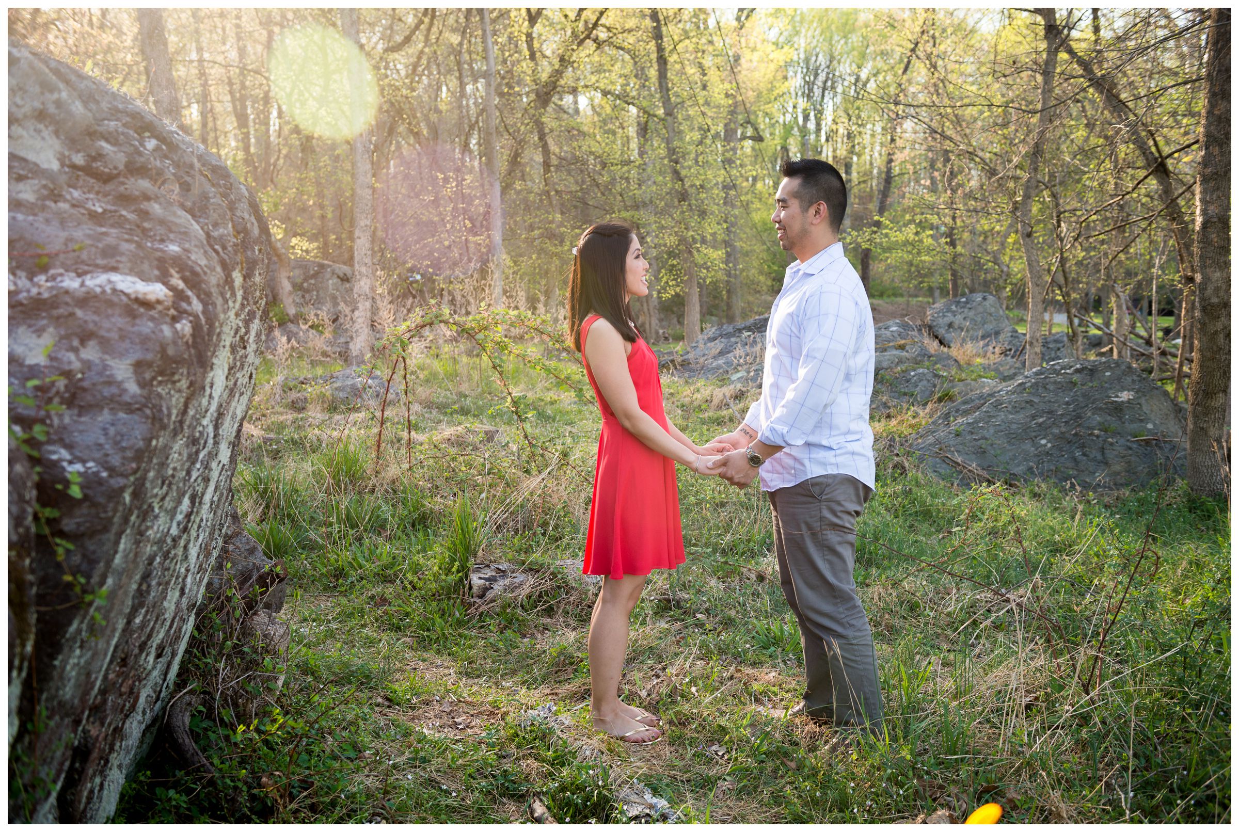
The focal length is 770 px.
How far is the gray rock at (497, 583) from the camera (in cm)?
425.4
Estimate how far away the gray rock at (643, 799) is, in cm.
262.9
